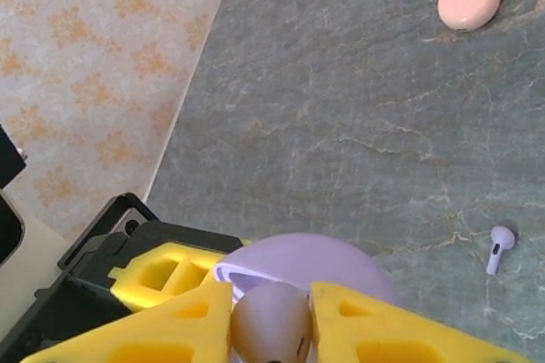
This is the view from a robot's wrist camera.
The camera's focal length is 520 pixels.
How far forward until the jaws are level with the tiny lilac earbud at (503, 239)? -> About 7.8 in, forward only.
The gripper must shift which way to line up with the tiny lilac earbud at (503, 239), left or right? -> I'd say right.
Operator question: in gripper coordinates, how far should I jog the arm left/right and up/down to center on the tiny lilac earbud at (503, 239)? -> The gripper should go 5.9 in to the right and 5.9 in down.
